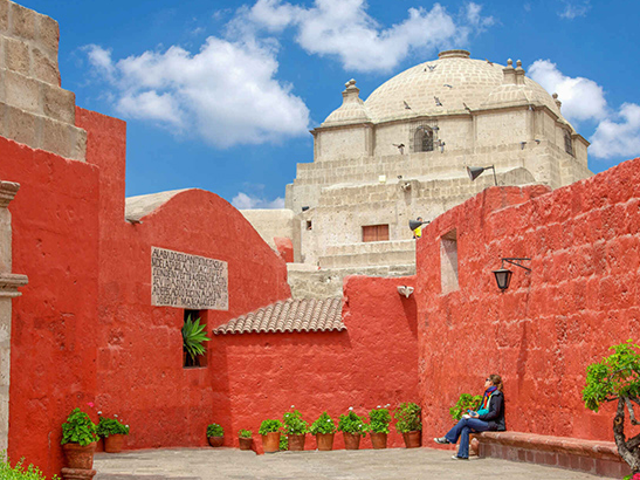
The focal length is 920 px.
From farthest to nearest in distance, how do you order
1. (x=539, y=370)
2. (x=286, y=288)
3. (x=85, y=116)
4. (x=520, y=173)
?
(x=520, y=173) → (x=286, y=288) → (x=85, y=116) → (x=539, y=370)

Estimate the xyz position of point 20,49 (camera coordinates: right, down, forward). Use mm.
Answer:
(-2336, -1484, 7196)

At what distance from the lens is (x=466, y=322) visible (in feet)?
37.3

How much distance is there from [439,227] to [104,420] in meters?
5.10

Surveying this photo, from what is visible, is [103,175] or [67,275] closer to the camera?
[67,275]

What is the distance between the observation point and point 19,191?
687 cm

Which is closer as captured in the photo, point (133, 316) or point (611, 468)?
point (611, 468)

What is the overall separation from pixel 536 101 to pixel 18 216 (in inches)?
1008

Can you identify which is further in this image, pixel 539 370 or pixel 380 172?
pixel 380 172

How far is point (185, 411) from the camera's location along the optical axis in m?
13.9

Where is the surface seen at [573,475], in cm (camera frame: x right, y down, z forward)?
(220, 204, 788)

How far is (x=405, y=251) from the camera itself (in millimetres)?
23711

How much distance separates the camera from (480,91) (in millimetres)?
32331

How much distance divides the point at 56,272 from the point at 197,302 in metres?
7.05

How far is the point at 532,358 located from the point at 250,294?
7230mm

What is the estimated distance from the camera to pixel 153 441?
13.1 m

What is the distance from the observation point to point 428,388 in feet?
43.7

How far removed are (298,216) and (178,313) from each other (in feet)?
59.0

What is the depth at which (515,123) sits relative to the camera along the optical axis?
30143 mm

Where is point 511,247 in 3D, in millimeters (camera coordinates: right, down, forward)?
(2075, 82, 9867)

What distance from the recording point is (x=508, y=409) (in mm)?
9992

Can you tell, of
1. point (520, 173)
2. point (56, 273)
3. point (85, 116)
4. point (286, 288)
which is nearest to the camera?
point (56, 273)

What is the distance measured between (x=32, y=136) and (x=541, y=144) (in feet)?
78.4
